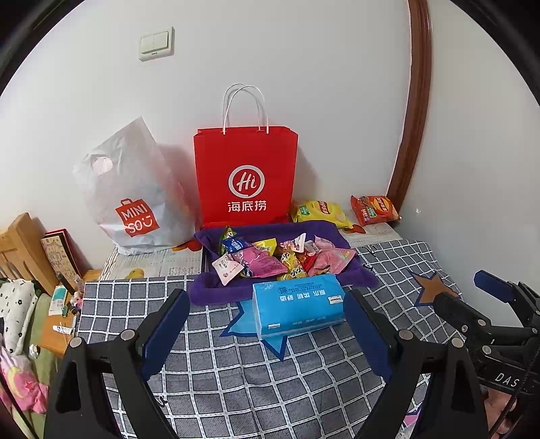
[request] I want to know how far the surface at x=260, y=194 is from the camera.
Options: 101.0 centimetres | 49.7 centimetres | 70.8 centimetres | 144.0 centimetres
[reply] 49.7 centimetres
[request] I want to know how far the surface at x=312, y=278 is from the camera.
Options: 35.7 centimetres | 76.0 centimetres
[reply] 35.7 centimetres
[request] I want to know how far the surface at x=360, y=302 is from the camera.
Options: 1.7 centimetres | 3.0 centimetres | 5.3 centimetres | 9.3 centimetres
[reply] 9.3 centimetres
